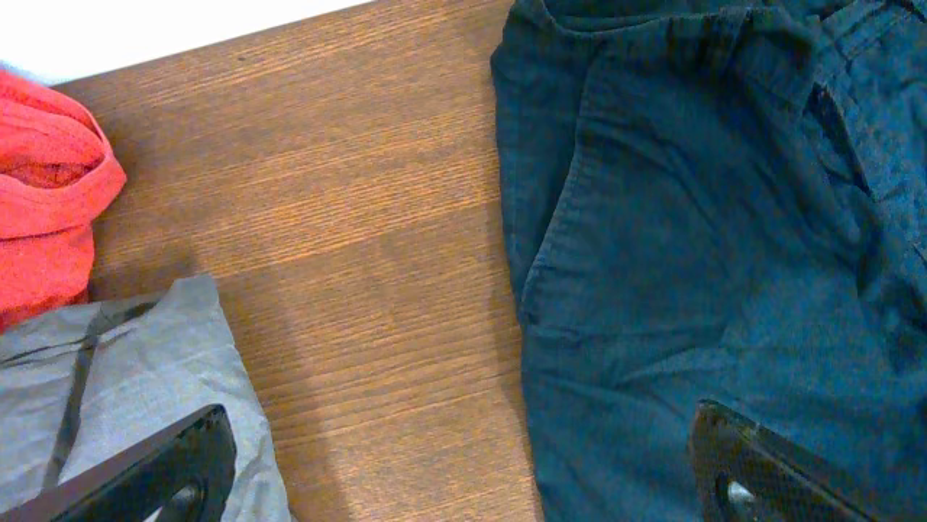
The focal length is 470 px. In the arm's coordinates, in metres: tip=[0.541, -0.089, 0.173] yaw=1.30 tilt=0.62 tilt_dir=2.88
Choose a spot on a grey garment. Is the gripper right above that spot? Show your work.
Grey garment: at (133, 357)
Where the gripper would land: (463, 370)
Gap right in the picture ≈ -0.160 m
Gap up in the picture ≈ 0.007 m
Picture right, in the arm's axes = (cos(yaw), sin(yaw)) = (cos(1.30), sin(1.30)) = (0.267, 0.964)
Picture up, in the arm's axes = (-sin(yaw), cos(yaw)) = (-0.964, 0.267)
Move = gap right * picture right + gap up * picture up = -0.160 * (0.267, 0.964) + 0.007 * (-0.964, 0.267) = (-0.049, -0.152) m
Goal = tip + move = (0.541, -0.089) + (-0.049, -0.152) = (0.492, -0.241) m
Distance to move = sqrt((-0.049)^2 + (-0.152)^2) = 0.160 m
Lined up (within 0.02 m)? 0.160 >= 0.02, so no
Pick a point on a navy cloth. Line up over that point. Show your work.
Navy cloth: at (713, 122)
Where the gripper would land: (463, 370)
Gap right in the picture ≈ 0.150 m
Gap up in the picture ≈ 0.147 m
Picture right, in the arm's axes = (cos(yaw), sin(yaw)) = (cos(1.30), sin(1.30)) = (0.267, 0.964)
Picture up, in the arm's axes = (-sin(yaw), cos(yaw)) = (-0.964, 0.267)
Move = gap right * picture right + gap up * picture up = 0.150 * (0.267, 0.964) + 0.147 * (-0.964, 0.267) = (-0.102, 0.184) m
Goal = tip + move = (0.541, -0.089) + (-0.102, 0.184) = (0.439, 0.095) m
Distance to move = sqrt((-0.102)^2 + 0.184^2) = 0.210 m
Already lined up (within 0.02 m)? 0.210 >= 0.02, so no
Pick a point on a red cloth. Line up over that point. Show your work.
Red cloth: at (63, 176)
Where the gripper would land: (463, 370)
Gap right in the picture ≈ -0.228 m
Gap up in the picture ≈ 0.106 m
Picture right, in the arm's axes = (cos(yaw), sin(yaw)) = (cos(1.30), sin(1.30)) = (0.267, 0.964)
Picture up, in the arm's axes = (-sin(yaw), cos(yaw)) = (-0.964, 0.267)
Move = gap right * picture right + gap up * picture up = -0.228 * (0.267, 0.964) + 0.106 * (-0.964, 0.267) = (-0.163, -0.191) m
Goal = tip + move = (0.541, -0.089) + (-0.163, -0.191) = (0.378, -0.280) m
Distance to move = sqrt((-0.163)^2 + (-0.191)^2) = 0.251 m
Already lined up (within 0.02 m)? 0.251 >= 0.02, so no
